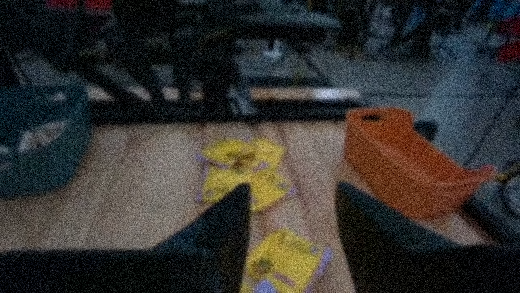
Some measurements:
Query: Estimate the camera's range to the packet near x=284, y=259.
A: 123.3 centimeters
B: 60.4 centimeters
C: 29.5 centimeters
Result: C
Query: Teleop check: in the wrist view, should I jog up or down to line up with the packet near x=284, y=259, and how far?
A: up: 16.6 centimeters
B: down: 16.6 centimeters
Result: B
